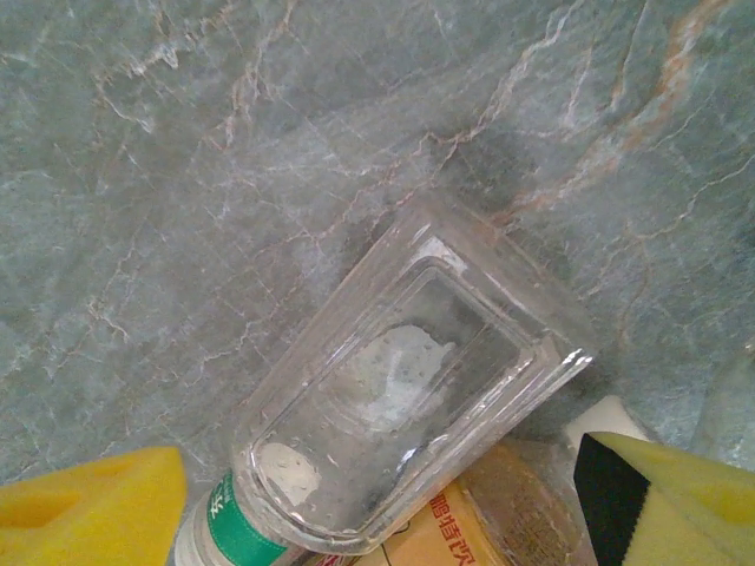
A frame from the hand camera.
If a person has spotted the green label at (x=240, y=530), is looking leftward in the picture the right advice for finding the yellow-labelled bottle at (x=472, y=519)?
a. no b. yes
Answer: a
If the gripper's shell got scuffed by the green label at (x=240, y=530), which side, right or left in the camera's view, would the scuff most likely be on?
a. right b. left
Answer: b
